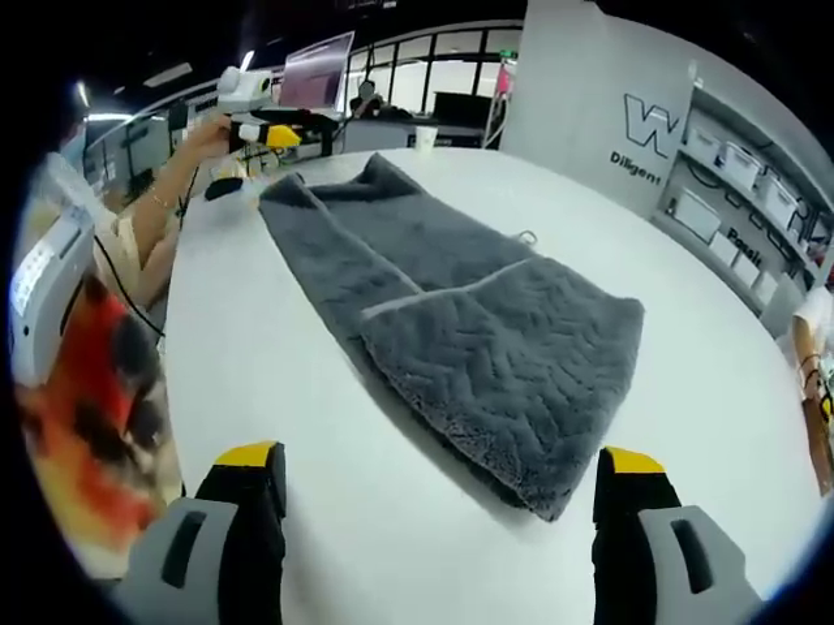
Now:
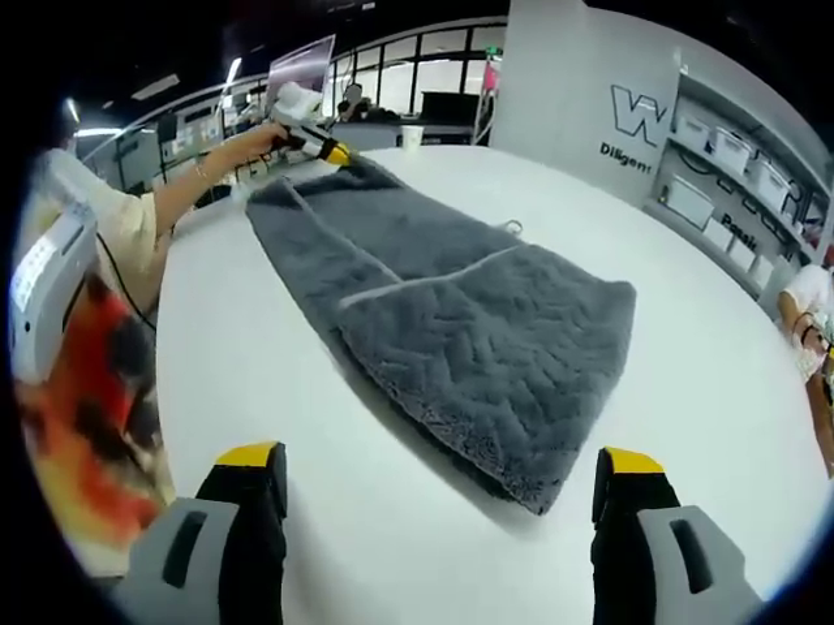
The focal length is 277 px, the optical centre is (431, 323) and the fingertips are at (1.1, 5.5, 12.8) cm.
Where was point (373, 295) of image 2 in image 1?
[395, 306]
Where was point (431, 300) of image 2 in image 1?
[452, 313]
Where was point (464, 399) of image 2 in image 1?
[485, 413]
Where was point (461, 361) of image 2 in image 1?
[482, 375]
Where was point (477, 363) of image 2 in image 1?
[496, 378]
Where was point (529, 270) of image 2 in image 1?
[544, 285]
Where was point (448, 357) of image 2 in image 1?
[470, 371]
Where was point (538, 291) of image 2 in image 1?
[553, 306]
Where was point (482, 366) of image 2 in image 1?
[501, 381]
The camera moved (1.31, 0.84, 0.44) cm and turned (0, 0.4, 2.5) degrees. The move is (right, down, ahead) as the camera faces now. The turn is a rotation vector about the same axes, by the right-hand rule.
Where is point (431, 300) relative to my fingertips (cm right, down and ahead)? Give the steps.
In image 1: (452, 313)
Lens distortion: small
With the camera's turn undone = (452, 313) rotated by (0, -0.4, -2.5) degrees = (450, 312)
Shift in x = 450 - 431 = 19 px
Pixels from centre = 450 - 431 = 19 px
Depth = (focal length × move right - pixels from centre × move ahead) / shift = (277 × 1.31 - 19 × 0.44) / 19 = (362.87 - 8.36) / 19 = 354.51 / 19 = 18.7 cm
Right of the camera = (x - centre x) × depth / focal length = (431 - 431) × 18.7 / 277 = 0.0 cm
Down from the camera = (y - centre y) × depth / focal length = (300 - 323) × 18.7 / 277 = -1.6 cm
Offset = (right, down, depth) - fingertips = (0.0, -1.6, 18.7) - (1.1, 5.5, 12.8) = (-1.1, -7.1, 5.9) cm
Would the fingertips close on that exact spot? no
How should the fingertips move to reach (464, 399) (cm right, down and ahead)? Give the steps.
In image 1: (485, 413)
Lens distortion: too large to triangulate
Estimated depth ≈ 13.4 cm
Right of the camera = (x - centre x) × depth / focal length = (464 - 431) × 13.4 / 277 = 1.6 cm
Down from the camera = (y - centre y) × depth / focal length = (399 - 323) × 13.4 / 277 = 3.7 cm
Offset = (right, down, depth) - fingertips = (1.6, 3.7, 13.4) - (1.1, 5.5, 12.8) = (0.5, -1.8, 0.6) cm
Would the fingertips close on that exact spot? maybe
